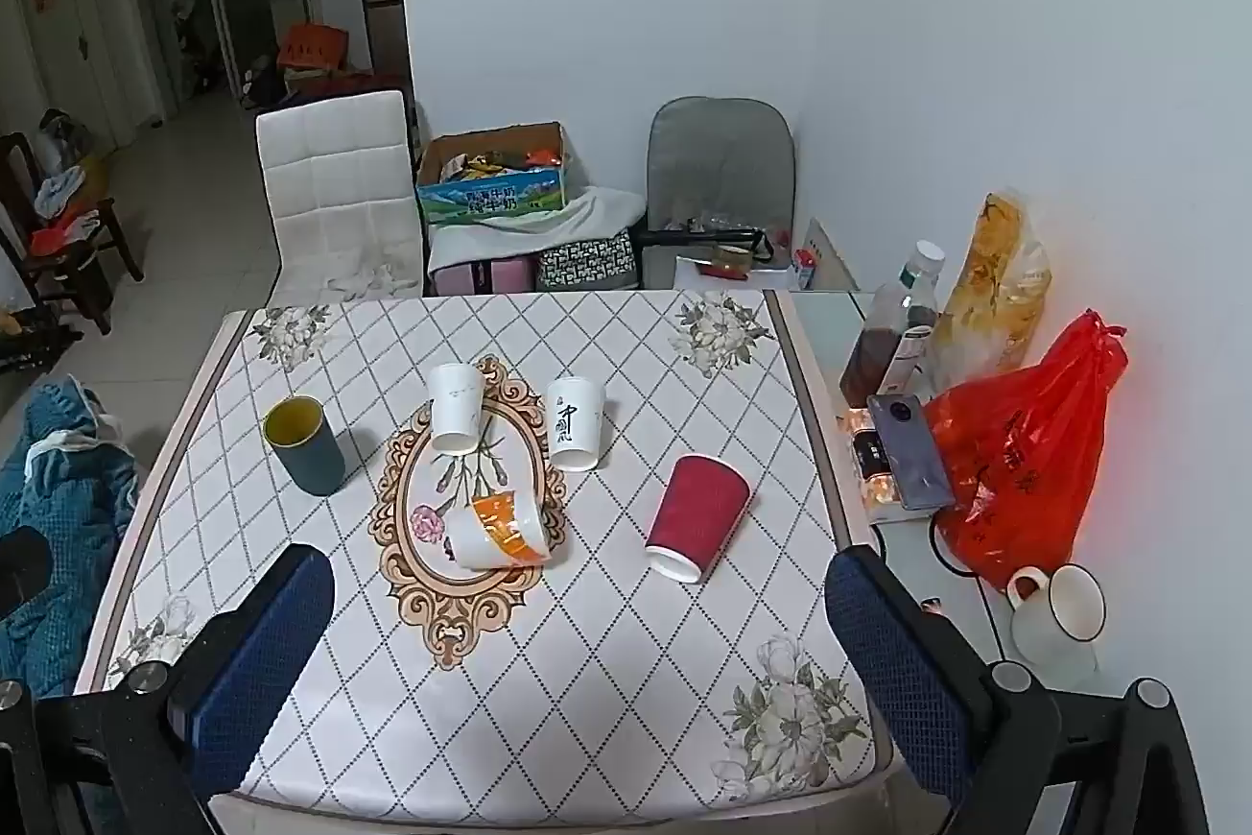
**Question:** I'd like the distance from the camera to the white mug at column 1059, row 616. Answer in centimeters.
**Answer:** 44 centimeters

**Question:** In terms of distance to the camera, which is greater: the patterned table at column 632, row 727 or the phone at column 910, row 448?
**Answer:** the phone

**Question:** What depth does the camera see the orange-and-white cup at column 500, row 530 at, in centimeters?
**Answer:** 55 centimeters

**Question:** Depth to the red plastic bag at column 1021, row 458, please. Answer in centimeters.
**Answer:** 51 centimeters

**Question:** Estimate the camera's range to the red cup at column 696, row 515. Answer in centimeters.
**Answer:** 57 centimeters

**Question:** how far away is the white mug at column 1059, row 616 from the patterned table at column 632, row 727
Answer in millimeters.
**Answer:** 473 millimeters

